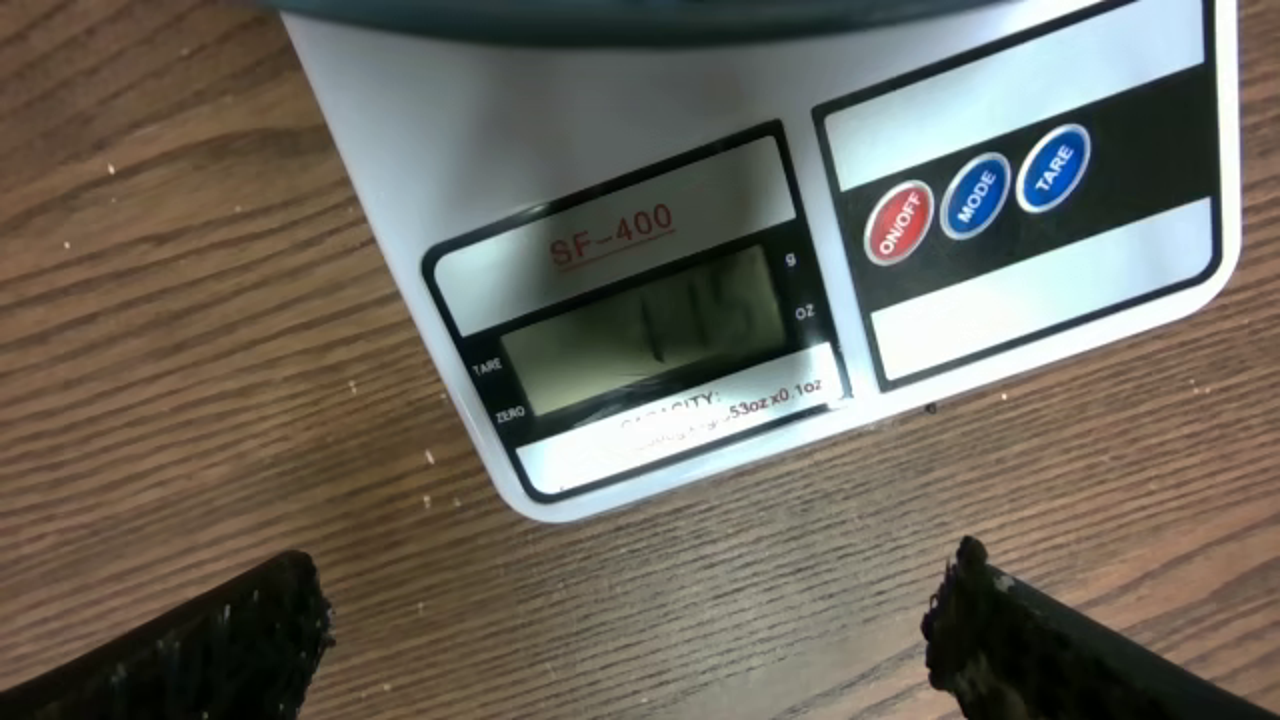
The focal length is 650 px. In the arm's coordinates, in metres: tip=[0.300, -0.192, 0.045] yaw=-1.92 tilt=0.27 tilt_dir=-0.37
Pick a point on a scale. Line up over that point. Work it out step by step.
Scale: pixel (741, 243)
Where the gripper would land: (638, 491)
Offset right in the image ≈ 0.018 m
Offset up in the image ≈ 0.050 m
Image right, in the arm's axes = (cos(yaw), sin(yaw)) = (cos(-1.92), sin(-1.92)) = (-0.342, -0.940)
Image up, in the arm's axes = (-sin(yaw), cos(yaw)) = (0.940, -0.342)
Move = offset right × image right + offset up × image up = 0.018 × (-0.342, -0.940) + 0.050 × (0.940, -0.342) = (0.041, -0.034) m
Goal = tip + move = (0.300, -0.192) + (0.041, -0.034) = (0.341, -0.226) m
Distance to move = √(0.041² + (-0.034)²) = 0.053 m
Lined up before moving (within 0.02 m)? 0.053 ≥ 0.02, so no
